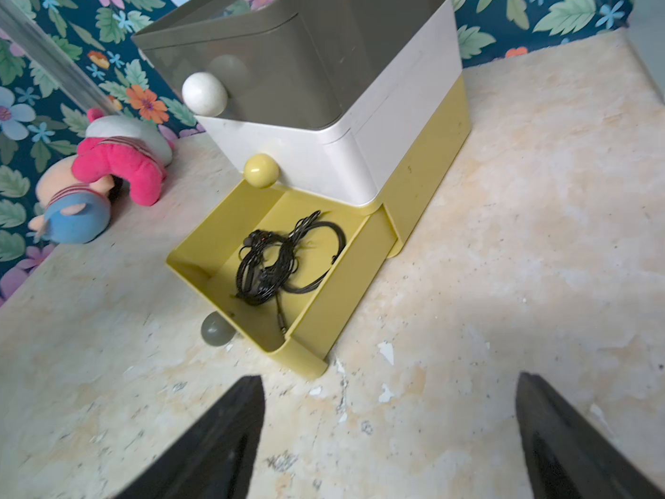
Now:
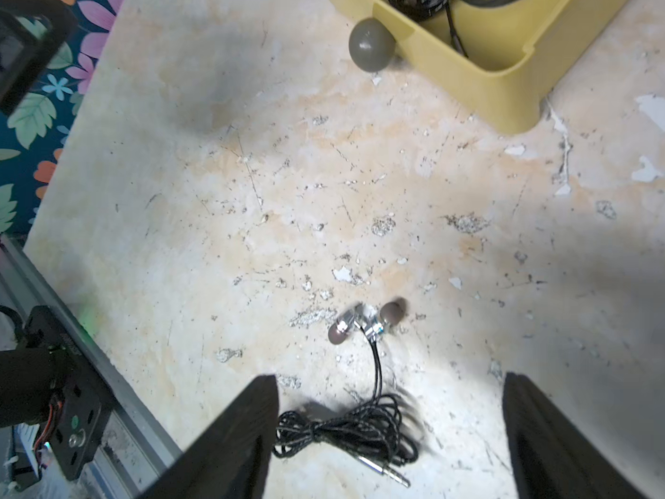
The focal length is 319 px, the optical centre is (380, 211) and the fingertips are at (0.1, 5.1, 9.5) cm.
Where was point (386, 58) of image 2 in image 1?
[231, 334]
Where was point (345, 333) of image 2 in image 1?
out of view
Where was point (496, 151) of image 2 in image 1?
[304, 393]
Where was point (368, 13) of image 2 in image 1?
[214, 309]
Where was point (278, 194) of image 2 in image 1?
[124, 470]
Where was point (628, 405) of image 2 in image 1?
out of view
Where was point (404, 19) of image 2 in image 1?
[228, 319]
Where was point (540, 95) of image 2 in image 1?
[320, 353]
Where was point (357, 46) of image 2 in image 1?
[207, 331]
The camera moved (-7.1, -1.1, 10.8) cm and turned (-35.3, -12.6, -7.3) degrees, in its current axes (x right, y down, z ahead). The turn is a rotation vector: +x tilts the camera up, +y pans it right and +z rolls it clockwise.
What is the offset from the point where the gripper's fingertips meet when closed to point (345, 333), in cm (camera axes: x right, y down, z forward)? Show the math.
In image 1: out of view, so can't triangulate
Depth by eye: about 19.2 cm
Right of the camera: about -2.1 cm
Down from the camera: about 6.8 cm
Offset = (right, down, depth) - fingertips = (-2.1, 6.8, 19.2) - (0.1, 5.1, 9.5) = (-2.2, 1.7, 9.7) cm
Is that point where the fingertips would close? no
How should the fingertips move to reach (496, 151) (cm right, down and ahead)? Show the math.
In image 1: (304, 393)
Lens distortion: small
With the camera's turn undone = (304, 393) rotated by (35.3, 12.6, 7.3) degrees = (375, 173)
Parallax in x = 375 - 496 = -121 px
Pixels from centre = 375 - 380 = -5 px
Depth = (focal length * move right - pixels from centre * move ahead) / parallax = (319 * (-7.1) - (-5) * 10.8) / (-121) = (-2264.9 - (-54)) / (-121) = -2210.9 / (-121) = 18.3 cm
Right of the camera: about 6.6 cm
Down from the camera: about -3.2 cm
Offset = (right, down, depth) - fingertips = (6.6, -3.2, 18.3) - (0.1, 5.1, 9.5) = (6.5, -8.3, 8.8) cm
Is that point where the fingertips would close? no
